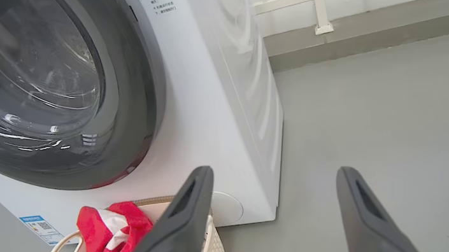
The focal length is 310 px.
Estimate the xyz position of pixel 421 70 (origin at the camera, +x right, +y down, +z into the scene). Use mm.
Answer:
(652, -188, 974)

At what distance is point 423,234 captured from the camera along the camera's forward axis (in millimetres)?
524

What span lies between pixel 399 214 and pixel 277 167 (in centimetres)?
30.3

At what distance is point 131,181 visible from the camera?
641mm

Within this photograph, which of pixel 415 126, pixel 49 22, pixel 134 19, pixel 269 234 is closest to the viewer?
pixel 134 19

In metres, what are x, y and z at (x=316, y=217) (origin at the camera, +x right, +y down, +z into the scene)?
(0.198, 0.200, 0.649)

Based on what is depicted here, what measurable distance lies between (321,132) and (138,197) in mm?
529

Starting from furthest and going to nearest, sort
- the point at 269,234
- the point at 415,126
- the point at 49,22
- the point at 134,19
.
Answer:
1. the point at 415,126
2. the point at 269,234
3. the point at 49,22
4. the point at 134,19

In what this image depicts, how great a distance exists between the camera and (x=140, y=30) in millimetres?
424

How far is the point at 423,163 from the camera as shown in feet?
2.167

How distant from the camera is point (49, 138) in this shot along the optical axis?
0.612 m

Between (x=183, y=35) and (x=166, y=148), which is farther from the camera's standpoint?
(x=166, y=148)

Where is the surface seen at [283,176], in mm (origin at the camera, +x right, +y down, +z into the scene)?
(152, 131, 791)

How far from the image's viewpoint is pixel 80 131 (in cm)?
57.5

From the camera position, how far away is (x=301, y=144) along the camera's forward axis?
2.875 ft

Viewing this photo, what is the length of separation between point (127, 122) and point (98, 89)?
0.091 meters

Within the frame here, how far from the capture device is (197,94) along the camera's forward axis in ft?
1.650

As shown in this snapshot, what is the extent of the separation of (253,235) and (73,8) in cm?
52.3

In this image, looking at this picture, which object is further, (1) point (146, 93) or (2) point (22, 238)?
(2) point (22, 238)

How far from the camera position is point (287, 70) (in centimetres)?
132.6

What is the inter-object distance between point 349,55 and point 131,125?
3.374ft

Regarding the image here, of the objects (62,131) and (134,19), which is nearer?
(134,19)

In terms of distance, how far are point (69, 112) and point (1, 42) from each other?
5.84 inches
